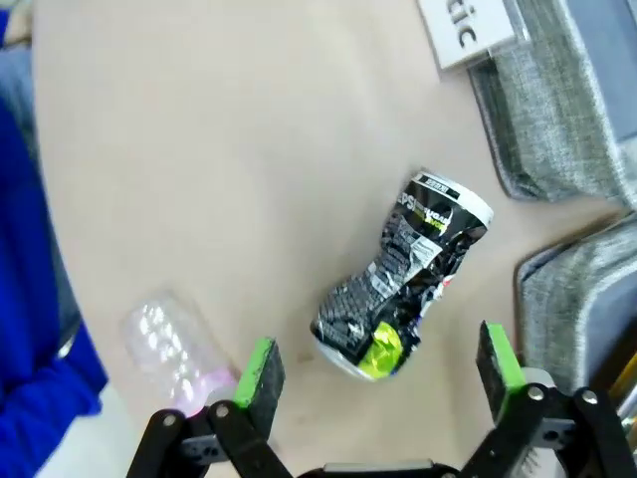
What distance is the black can @ (403, 274) from the camera at (cm)? -> It's 20.4 cm away.
What depth would a depth sensor at the camera report for the spot at pixel (186, 347) (cm)? -> The camera is 24.1 cm from the spot at pixel (186, 347).
Which has the larger depth value, the spot at pixel (283, 421) or the spot at pixel (229, 137)? -> The spot at pixel (283, 421) is further away.
Which has the larger depth value, the spot at pixel (228, 134) or the spot at pixel (517, 35)? -> The spot at pixel (228, 134).
What depth does the camera see the spot at pixel (368, 362) at (cm)? -> It's 20.9 cm away.
Give me the depth of the spot at pixel (75, 20). Give it in cm. -> It's roughly 22.1 cm from the lens.
Find the distance between the spot at pixel (75, 20) and the black can @ (403, 274). Give it in cm. -> About 34.2 cm apart.
